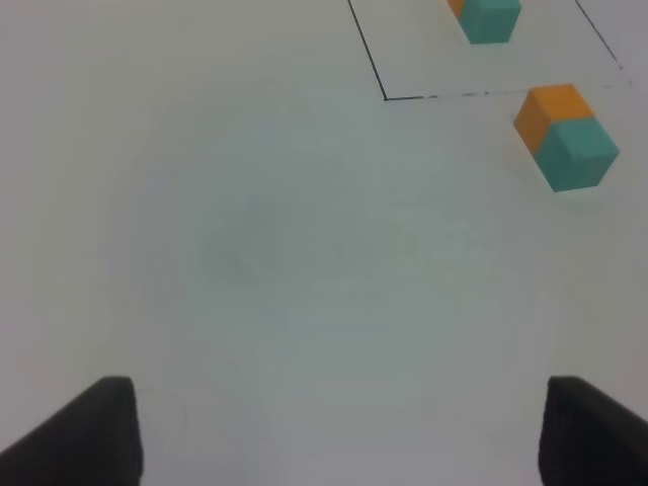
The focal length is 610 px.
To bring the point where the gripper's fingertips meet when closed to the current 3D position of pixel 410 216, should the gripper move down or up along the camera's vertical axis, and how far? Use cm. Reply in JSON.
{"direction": "up", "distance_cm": 5.3}

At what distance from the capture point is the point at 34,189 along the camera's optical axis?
0.437 metres

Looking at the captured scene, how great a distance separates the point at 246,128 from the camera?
1.627ft

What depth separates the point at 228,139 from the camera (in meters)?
0.487

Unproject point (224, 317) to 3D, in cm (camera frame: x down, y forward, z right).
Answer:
(4.5, 39.0, -6.7)

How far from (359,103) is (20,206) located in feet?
0.904

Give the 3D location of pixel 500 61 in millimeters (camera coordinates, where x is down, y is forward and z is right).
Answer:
(-175, 582, 161)

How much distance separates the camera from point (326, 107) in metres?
0.520

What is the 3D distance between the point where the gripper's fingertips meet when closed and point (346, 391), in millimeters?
251

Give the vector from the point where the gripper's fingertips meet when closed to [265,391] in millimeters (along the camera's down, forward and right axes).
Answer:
(55, 239, -41)

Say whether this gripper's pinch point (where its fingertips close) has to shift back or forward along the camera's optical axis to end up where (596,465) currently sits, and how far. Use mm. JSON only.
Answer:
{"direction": "back", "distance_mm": 36}

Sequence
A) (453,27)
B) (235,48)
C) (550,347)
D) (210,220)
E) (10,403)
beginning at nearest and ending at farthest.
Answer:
1. (10,403)
2. (550,347)
3. (210,220)
4. (235,48)
5. (453,27)

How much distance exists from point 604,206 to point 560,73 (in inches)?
6.39

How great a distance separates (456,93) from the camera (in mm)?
547

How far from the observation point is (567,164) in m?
0.467

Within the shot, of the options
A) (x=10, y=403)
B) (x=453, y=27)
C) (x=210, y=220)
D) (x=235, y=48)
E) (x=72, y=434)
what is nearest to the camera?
(x=72, y=434)

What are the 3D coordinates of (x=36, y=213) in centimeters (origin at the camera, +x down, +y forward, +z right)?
(-2.3, 42.5, -20.0)

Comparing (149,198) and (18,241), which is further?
(149,198)

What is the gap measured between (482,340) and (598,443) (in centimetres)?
31.0

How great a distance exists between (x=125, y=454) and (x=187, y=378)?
279 mm

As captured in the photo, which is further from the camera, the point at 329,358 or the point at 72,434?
the point at 329,358

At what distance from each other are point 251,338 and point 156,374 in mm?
59

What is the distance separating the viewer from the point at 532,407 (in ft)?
0.348

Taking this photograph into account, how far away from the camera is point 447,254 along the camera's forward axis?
43.9 cm

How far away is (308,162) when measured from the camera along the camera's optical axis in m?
0.480

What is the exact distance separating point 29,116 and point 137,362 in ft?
0.773

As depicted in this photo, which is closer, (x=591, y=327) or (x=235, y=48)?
(x=591, y=327)
